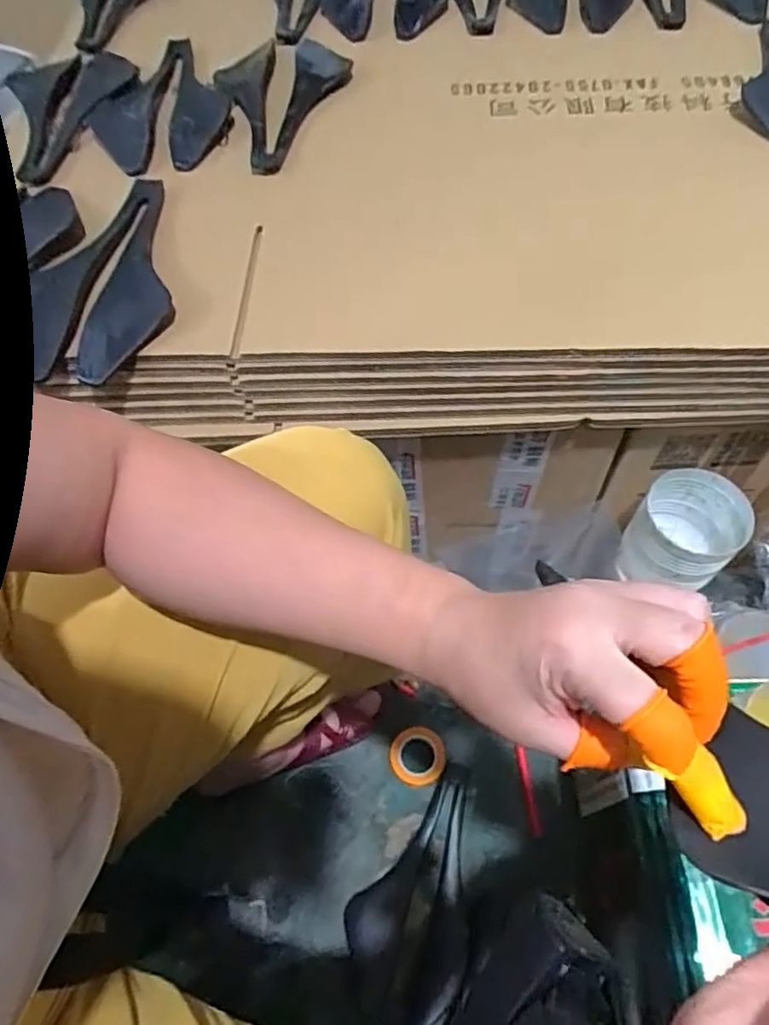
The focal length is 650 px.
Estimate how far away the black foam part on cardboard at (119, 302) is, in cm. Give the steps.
Endpoints: (159, 181), (37, 383)
True span: about 20.3 cm
Span in the image = sqrt((159 - 37)^2 + (383 - 181)^2) = 236 px
Distance = focal length * true span / span in the image = 650 * 20.3 / 236 = 55.9 cm
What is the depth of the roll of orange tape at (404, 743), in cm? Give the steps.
Endpoints: (417, 726), (417, 787)
True span: about 6.9 cm
Span in the image = 787 - 726 = 61 px
Distance = focal length * true span / span in the image = 650 * 6.9 / 61 = 73.5 cm
